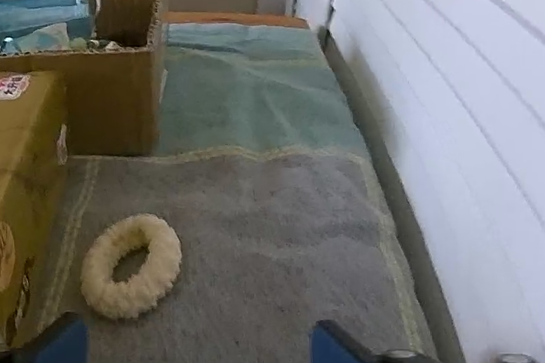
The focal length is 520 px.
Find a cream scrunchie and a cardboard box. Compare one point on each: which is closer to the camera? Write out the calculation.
Cream scrunchie: pixel (130, 298), depth: about 19.2 cm
Cardboard box: pixel (114, 90), depth: about 25.2 cm
Comparison: 19.2 < 25.2
Closer to the camera: cream scrunchie
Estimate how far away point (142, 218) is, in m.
0.22
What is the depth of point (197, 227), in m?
0.23
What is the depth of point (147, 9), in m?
0.35
